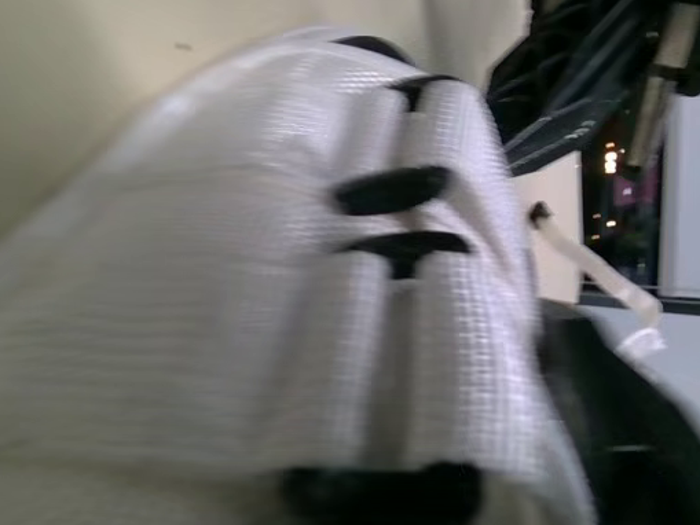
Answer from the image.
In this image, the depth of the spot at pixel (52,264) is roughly 8.6 centimetres.
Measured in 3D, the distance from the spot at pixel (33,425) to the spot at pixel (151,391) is 1.6 centimetres.
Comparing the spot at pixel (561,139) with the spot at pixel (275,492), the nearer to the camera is the spot at pixel (275,492).
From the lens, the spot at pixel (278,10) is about 13.0 centimetres away.
